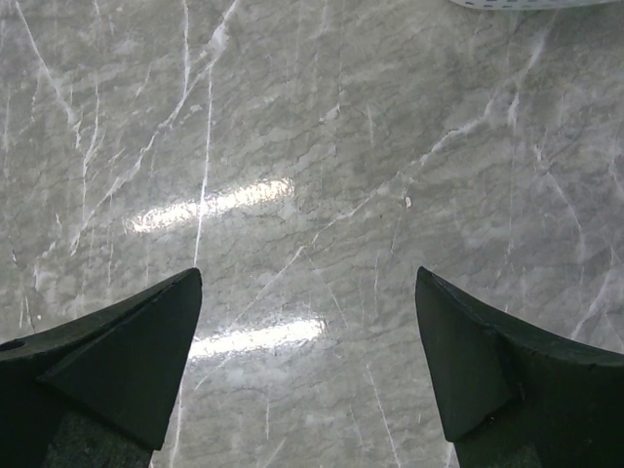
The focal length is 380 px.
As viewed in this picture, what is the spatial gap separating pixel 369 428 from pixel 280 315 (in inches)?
4.32

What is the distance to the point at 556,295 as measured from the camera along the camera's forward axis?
26.1cm

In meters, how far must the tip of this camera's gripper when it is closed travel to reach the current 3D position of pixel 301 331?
0.156

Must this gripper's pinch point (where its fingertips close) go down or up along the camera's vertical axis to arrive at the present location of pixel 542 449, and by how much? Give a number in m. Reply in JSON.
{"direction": "down", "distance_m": 0.020}

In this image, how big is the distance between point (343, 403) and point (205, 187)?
7.76 inches

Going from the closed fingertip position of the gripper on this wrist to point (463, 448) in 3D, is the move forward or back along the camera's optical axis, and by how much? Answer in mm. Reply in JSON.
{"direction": "back", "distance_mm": 51}

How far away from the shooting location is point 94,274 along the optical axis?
0.320 metres

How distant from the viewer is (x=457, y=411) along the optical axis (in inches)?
4.02

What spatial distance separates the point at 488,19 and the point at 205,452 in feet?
1.286

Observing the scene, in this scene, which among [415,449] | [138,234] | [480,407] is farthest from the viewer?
[138,234]

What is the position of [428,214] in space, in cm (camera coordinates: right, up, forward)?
(7.7, 1.2, 27.1)

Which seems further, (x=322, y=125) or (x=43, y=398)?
(x=322, y=125)

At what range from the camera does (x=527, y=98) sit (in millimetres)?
254

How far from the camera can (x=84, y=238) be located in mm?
318

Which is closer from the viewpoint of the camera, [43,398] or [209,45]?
[43,398]

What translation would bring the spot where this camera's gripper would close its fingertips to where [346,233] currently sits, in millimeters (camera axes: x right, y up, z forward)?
(25, 17, 133)

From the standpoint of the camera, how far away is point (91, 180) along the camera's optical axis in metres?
0.313

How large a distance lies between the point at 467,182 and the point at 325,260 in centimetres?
11.5

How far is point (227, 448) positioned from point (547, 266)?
11.15 inches

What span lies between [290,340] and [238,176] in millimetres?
132

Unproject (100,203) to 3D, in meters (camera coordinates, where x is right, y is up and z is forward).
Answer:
(-0.180, 0.024, 0.313)

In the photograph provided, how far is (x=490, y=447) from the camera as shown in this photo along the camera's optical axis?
0.083 metres

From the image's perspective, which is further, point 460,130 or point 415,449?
point 415,449

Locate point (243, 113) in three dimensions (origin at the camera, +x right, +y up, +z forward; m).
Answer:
(-0.057, 0.089, 0.287)

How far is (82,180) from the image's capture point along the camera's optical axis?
31.4 cm

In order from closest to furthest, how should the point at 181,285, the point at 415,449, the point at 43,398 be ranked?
the point at 43,398, the point at 181,285, the point at 415,449

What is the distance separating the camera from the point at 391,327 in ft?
0.925
